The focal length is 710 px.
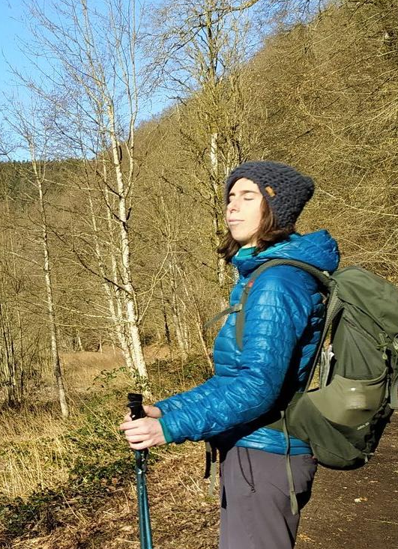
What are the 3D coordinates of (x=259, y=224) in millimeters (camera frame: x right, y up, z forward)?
(217, 176, 2577)

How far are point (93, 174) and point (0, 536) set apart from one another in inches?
426

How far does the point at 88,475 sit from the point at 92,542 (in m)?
2.19

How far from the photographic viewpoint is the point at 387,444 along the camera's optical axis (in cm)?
836

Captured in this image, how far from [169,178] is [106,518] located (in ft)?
53.0

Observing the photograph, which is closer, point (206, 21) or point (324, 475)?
point (324, 475)

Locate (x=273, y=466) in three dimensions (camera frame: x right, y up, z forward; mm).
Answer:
(261, -666, 2411)

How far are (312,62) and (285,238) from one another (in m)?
18.7

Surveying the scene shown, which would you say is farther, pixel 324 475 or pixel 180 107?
pixel 180 107

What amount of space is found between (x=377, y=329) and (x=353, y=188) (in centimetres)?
1536

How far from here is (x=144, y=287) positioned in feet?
75.7

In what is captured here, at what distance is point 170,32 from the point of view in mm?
12265

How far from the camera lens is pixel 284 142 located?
2153 centimetres

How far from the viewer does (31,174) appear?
23943mm

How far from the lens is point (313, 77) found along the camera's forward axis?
19.2 m

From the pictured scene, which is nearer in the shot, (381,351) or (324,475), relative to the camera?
(381,351)

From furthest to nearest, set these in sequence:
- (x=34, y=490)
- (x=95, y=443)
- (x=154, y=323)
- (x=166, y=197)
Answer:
(x=154, y=323), (x=166, y=197), (x=95, y=443), (x=34, y=490)

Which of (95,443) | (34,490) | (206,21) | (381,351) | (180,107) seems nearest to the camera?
(381,351)

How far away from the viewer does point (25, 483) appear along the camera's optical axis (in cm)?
753

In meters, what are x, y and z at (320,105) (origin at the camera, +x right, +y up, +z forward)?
(3.41, 4.69, 20.67)

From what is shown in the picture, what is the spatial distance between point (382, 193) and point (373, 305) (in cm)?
1432

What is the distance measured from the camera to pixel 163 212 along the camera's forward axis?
2023 cm

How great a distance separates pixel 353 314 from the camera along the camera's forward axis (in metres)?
2.43
